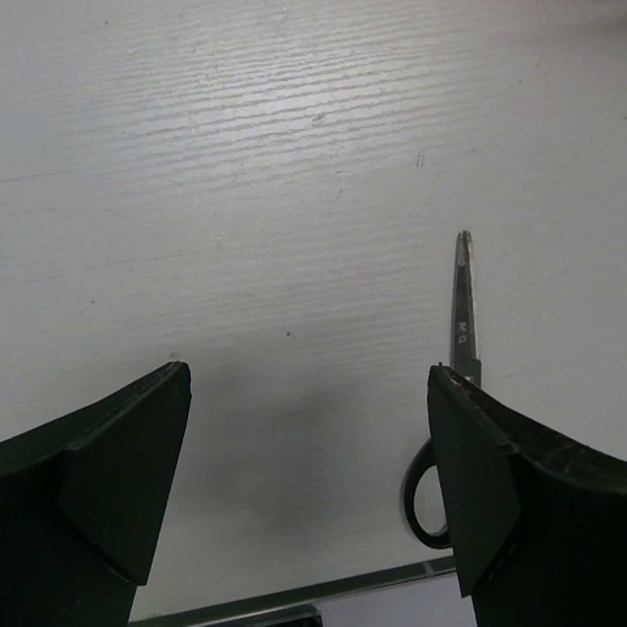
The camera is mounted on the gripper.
[request] Before grasping the scissors, should you move the gripper right?
[reply] Yep.
[request] How far ahead of your fingertips is the scissors, counting only the way the gripper faces in centimeters?
[reply] 5.9 centimetres.
